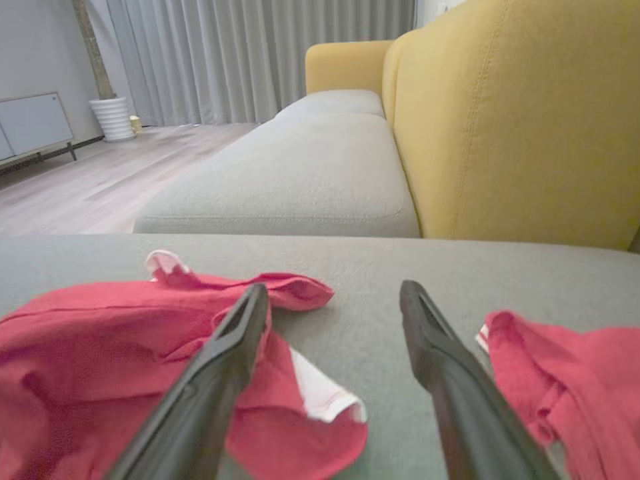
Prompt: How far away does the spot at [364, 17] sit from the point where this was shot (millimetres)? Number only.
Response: 3266

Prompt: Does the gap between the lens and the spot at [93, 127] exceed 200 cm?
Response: yes

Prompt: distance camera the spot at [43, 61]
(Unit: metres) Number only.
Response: 2.760

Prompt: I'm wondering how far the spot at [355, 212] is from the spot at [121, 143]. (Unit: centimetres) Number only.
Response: 337.0

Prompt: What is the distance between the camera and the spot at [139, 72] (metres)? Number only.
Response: 3.750

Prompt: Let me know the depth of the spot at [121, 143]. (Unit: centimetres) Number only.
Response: 320.2

